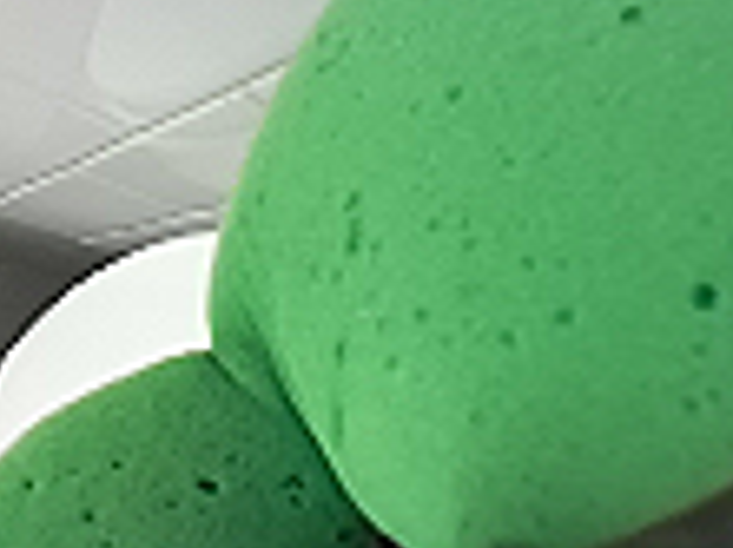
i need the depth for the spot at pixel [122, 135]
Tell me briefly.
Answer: The distance from the camera to the spot at pixel [122, 135] is 10.0 in.
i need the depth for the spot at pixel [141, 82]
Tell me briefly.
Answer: The distance from the camera to the spot at pixel [141, 82] is 8.2 in.
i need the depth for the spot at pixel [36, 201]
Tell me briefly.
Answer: The distance from the camera to the spot at pixel [36, 201] is 14.1 in.
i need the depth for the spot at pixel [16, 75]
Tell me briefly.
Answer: The distance from the camera to the spot at pixel [16, 75] is 8.4 in.
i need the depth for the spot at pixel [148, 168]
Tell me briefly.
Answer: The distance from the camera to the spot at pixel [148, 168] is 11.2 in.
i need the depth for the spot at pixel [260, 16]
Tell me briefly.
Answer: The distance from the camera to the spot at pixel [260, 16] is 6.5 in.
